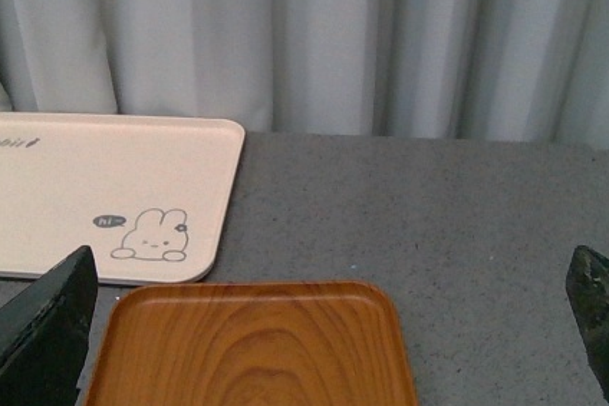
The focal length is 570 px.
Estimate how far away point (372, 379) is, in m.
0.40
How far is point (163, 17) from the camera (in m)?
0.62
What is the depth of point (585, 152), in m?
0.65
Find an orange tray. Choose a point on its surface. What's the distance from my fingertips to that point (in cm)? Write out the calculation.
Where the fingertips would meet: at (318, 259), depth ≈ 10.0 cm
Orange tray: at (277, 375), depth ≈ 40.0 cm
Ahead = object depth - fingertip depth = 40.0 - 10.0 = 30.0 cm
Right of the fingertips ≈ -0.5 cm
Down from the fingertips ≈ 14.9 cm
Total distance = √(ahead² + right² + down²) = √(30.0² + (-0.5)² + 14.9²) = 33.5 cm
